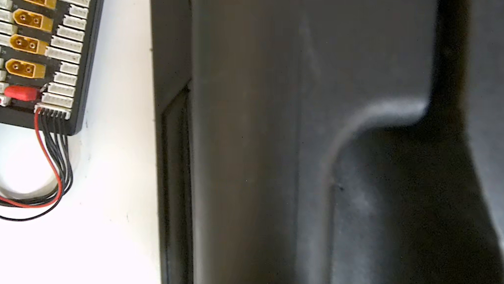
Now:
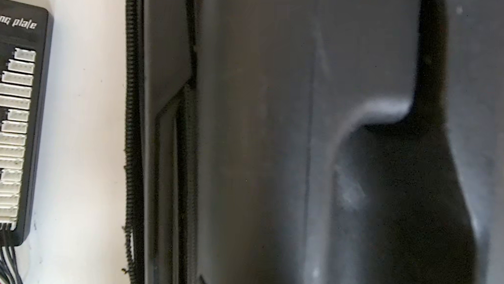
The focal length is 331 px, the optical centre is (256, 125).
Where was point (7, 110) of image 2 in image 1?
[69, 5]
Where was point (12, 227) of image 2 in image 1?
[66, 116]
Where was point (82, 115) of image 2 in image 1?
[135, 23]
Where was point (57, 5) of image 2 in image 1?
out of view
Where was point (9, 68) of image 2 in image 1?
out of view
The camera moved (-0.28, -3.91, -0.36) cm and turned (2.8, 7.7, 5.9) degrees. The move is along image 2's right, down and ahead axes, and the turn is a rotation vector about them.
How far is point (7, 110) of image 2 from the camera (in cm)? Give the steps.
Same point in image 1: (69, 5)
Lens distortion: small, but non-square pixels can throw off triangulation
Depth ≈ 20.0 cm
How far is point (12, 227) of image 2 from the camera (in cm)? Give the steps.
Same point in image 1: (66, 116)
Lens distortion: small, but non-square pixels can throw off triangulation
Depth ≈ 20.2 cm
